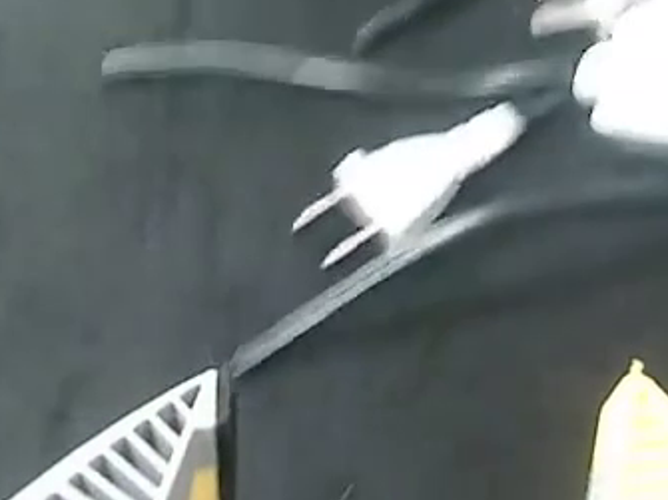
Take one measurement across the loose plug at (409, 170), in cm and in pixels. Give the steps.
Actual span ~ 2.0 cm
Endpoints: (391, 142), (438, 216)
Apparent span = sqrt((438 - 391)**2 + (216 - 142)**2) = 88 px
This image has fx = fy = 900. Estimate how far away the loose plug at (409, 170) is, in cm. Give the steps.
Depth = focal length * actual span / apparent span = 900 * 2.0 / 88 = 20.5 cm
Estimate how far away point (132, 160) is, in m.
0.231
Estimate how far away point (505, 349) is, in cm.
18.3
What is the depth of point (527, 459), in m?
0.171
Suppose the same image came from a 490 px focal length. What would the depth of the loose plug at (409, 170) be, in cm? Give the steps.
Depth = focal length * actual span / apparent span = 490 * 2.0 / 88 = 11.1 cm
